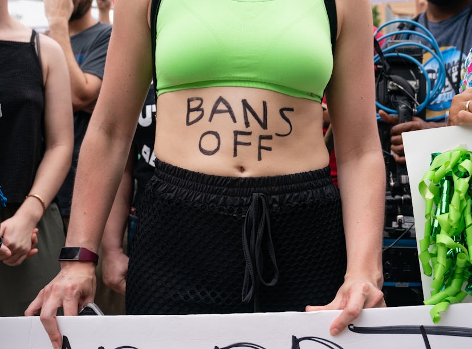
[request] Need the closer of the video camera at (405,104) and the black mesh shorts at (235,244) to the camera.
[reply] The black mesh shorts.
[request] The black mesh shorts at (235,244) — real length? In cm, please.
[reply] Approximately 35.3 cm.
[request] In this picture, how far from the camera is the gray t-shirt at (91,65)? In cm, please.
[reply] Approximately 252.7 cm.
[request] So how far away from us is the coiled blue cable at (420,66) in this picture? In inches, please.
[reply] Approximately 87.5 in.
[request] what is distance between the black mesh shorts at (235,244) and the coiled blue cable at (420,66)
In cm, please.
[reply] Approximately 87.9 cm.
